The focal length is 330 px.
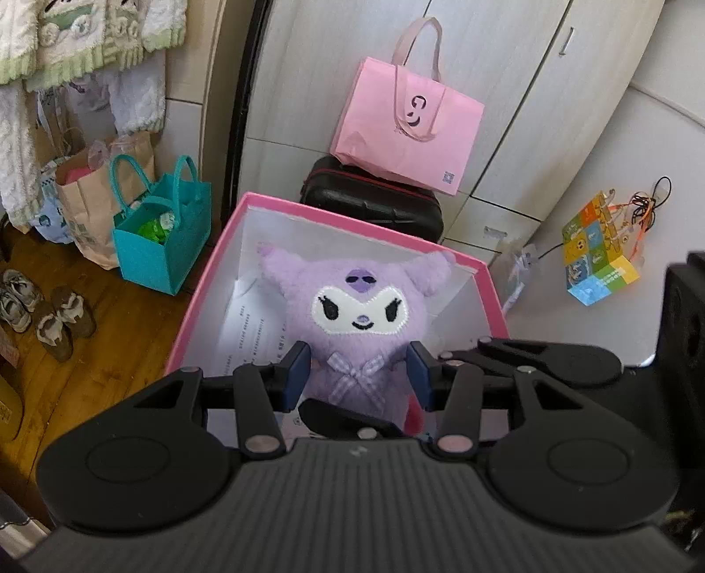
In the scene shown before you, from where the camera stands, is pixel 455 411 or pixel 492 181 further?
pixel 492 181

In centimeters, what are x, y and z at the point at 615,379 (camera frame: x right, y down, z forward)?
(12.4, 5.2, 11.5)

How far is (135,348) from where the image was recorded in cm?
82.4

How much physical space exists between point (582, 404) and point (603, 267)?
812 mm

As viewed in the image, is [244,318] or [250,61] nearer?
[244,318]

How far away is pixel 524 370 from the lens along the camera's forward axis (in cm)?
9.2

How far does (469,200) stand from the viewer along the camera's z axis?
1.007 metres

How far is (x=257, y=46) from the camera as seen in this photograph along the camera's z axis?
0.664 metres

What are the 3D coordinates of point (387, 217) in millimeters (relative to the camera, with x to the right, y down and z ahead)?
(74, -128, 764)

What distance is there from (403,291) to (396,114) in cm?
65.2

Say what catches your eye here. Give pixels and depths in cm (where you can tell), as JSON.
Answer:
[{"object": "pink paper bag", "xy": [410, 127], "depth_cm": 70.9}, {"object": "open pink box", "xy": [207, 282], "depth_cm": 17.1}, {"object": "teal bag", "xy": [158, 233]}, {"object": "purple plush doll", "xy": [356, 325], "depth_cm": 15.2}, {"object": "colourful cube", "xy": [599, 251], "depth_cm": 68.4}, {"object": "black case", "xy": [374, 206], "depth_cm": 75.2}]

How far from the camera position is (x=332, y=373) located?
0.144 m

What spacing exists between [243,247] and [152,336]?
33.45 inches

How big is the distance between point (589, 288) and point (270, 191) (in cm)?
95.7

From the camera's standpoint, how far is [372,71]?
656mm

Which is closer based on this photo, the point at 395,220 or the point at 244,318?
the point at 244,318

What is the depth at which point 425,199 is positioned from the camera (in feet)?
2.677

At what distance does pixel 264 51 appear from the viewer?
2.144 feet
